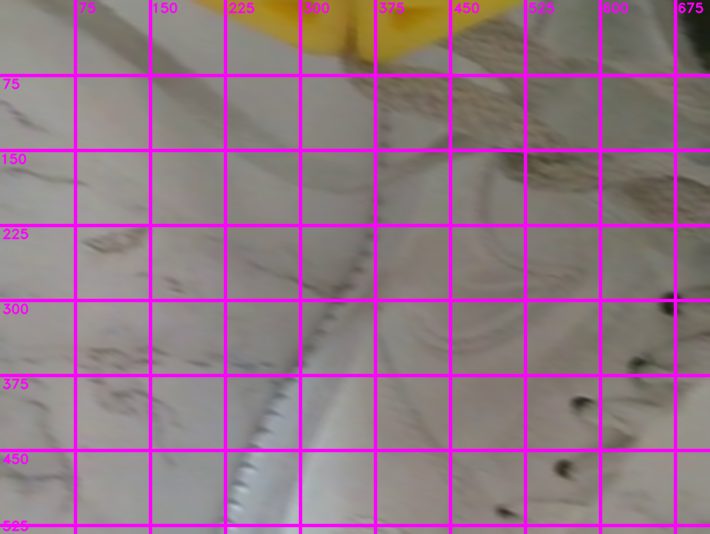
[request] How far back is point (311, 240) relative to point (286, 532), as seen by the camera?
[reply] 3.6 centimeters
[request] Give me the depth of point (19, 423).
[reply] 18.4 centimeters
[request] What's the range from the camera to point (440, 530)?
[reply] 16.0 centimeters
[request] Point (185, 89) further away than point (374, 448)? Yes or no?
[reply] yes
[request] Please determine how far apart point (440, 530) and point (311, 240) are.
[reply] 8.5 centimeters
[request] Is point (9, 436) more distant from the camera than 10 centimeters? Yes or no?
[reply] yes
